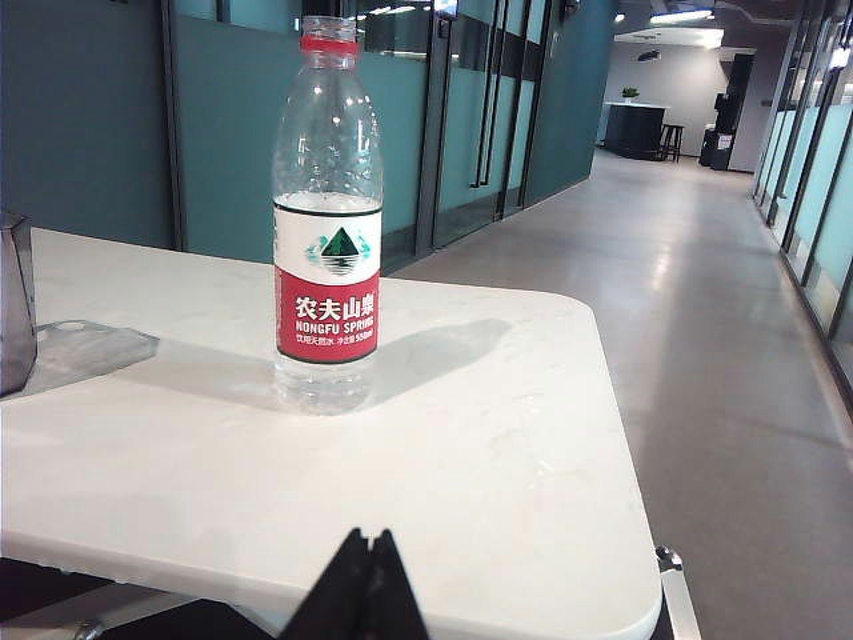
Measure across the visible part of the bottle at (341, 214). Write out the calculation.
Physical size ≈ 6.1 cm
Endpoints: (273, 214), (380, 214)
Size in the image = 380 - 273 = 107 px
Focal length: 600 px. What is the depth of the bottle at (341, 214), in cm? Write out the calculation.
Depth = focal length · physical size / size in the image = 600 · 6.1 / 107 = 34.2 cm
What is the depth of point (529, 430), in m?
0.39
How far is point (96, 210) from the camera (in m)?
1.87
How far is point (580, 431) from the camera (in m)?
0.39
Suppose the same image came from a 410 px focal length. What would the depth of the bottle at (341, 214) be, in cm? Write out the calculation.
Depth = focal length · physical size / size in the image = 410 · 6.1 / 107 = 23.4 cm
